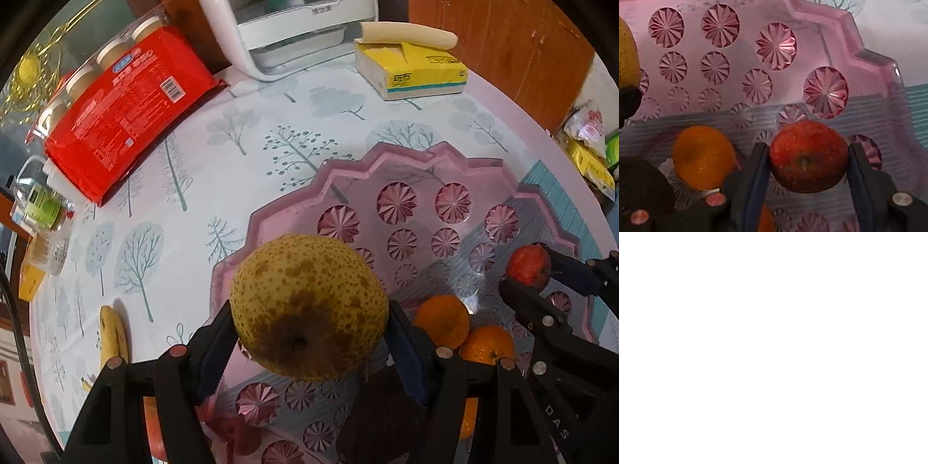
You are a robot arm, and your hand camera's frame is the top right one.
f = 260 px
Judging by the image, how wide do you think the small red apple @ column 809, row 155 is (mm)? Probably around 33 mm.
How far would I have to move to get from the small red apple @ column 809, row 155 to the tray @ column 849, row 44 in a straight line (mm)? approx 64 mm
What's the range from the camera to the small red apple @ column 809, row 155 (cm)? Close to 10.4 cm.
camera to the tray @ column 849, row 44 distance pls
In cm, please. The tray @ column 849, row 44 sits about 13.7 cm away.
